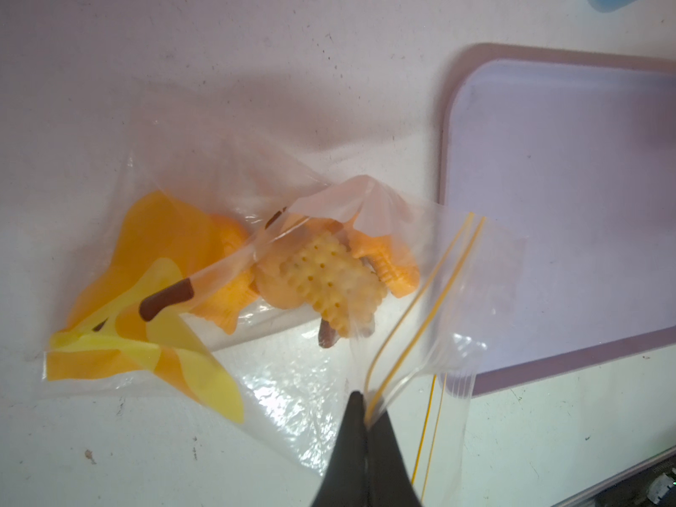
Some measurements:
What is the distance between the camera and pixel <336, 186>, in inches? approx. 6.5 inches
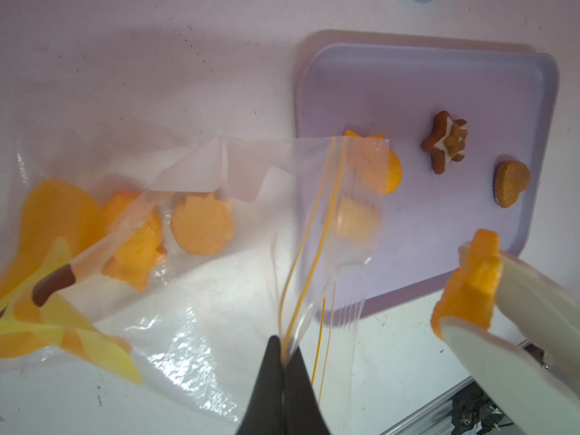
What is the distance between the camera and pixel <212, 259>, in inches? approx. 7.2 inches
